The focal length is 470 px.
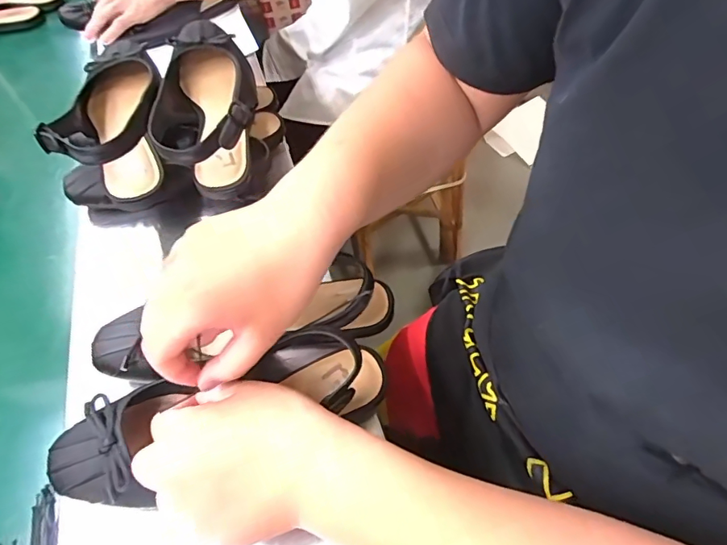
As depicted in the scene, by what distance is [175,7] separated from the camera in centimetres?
70.6

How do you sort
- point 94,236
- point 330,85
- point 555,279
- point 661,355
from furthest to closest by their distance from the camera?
point 330,85, point 94,236, point 555,279, point 661,355

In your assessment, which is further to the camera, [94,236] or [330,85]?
[330,85]

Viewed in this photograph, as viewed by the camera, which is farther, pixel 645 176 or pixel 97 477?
pixel 97 477

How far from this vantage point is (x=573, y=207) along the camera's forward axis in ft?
0.940

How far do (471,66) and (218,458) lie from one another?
336 mm

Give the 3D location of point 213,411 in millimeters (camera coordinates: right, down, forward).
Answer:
(-93, 86, 289)

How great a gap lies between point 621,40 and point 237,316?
246 mm

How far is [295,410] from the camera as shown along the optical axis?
0.284 meters

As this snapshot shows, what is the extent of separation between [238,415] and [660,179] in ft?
0.851

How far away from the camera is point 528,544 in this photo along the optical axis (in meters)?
0.230

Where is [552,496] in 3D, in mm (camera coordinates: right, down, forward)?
(144, 170, 357)

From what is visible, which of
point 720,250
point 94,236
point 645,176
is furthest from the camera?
point 94,236

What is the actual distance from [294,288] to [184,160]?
22.2cm

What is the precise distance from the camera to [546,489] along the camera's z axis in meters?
0.360

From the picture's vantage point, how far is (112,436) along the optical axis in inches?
12.79

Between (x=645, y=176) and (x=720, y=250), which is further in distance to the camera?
(x=645, y=176)

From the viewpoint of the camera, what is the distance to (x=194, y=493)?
0.269m

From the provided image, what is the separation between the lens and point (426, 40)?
394 millimetres

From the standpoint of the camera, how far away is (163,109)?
50.0 centimetres

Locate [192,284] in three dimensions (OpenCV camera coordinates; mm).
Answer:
(-99, 7, 272)

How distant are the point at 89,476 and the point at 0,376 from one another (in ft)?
0.696

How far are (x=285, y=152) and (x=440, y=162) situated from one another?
23.7 centimetres
